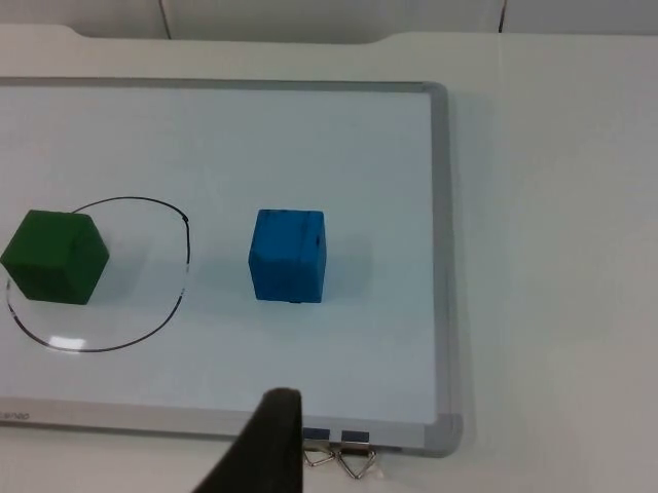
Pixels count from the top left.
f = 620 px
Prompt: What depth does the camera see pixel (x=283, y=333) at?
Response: 45.3 cm

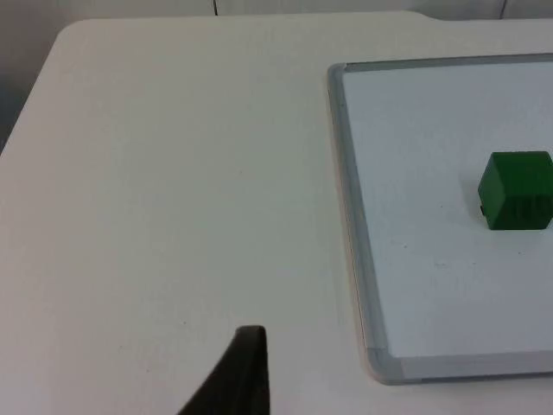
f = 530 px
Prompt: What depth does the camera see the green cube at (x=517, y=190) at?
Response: 43.3 cm

